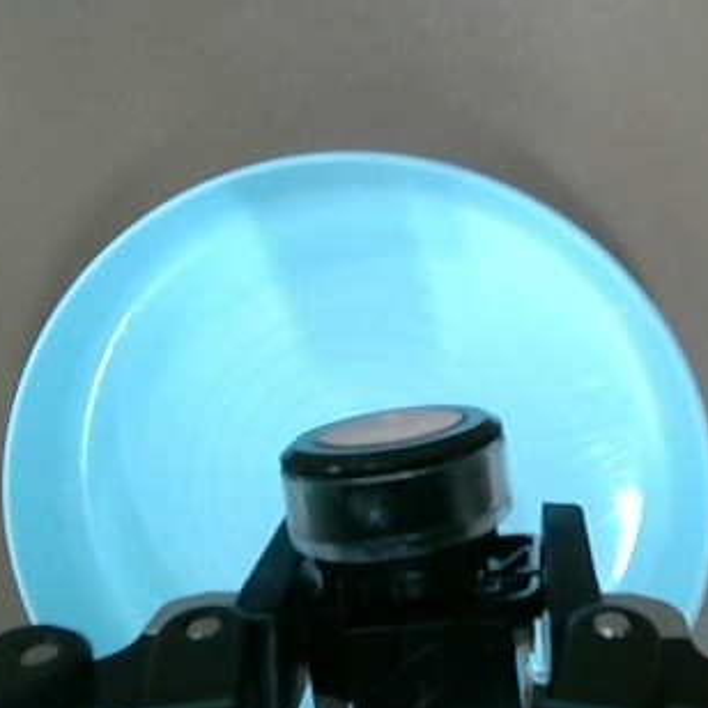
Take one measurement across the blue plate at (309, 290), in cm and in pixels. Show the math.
Physical size: about 17.5 cm
Opposite edges: (13, 416), (690, 374)
Size in pixels = sqrt((690 - 13)^2 + (416 - 374)^2) = 678 px
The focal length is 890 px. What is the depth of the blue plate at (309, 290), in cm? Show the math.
Distance = focal length * physical size / size in pixels = 890 * 17.5 / 678 = 23.0 cm
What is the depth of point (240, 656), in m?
0.110
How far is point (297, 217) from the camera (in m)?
0.235
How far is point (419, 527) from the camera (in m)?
0.126
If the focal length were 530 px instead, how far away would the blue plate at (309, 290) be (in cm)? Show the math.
Distance = focal length * physical size / size in pixels = 530 * 17.5 / 678 = 13.7 cm
